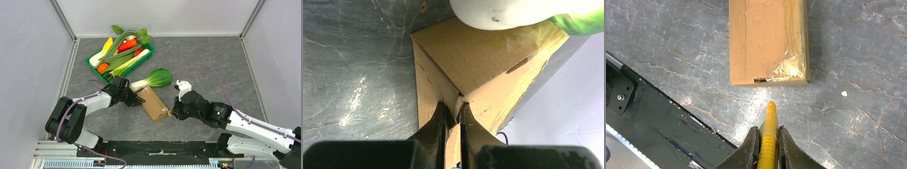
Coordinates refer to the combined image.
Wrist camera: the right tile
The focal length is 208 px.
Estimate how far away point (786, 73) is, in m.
0.233
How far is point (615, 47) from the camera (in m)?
0.373
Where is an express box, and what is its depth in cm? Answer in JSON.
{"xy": [768, 33], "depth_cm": 23.7}
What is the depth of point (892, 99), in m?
0.250
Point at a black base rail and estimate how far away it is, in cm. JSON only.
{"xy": [651, 117], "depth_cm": 35.7}
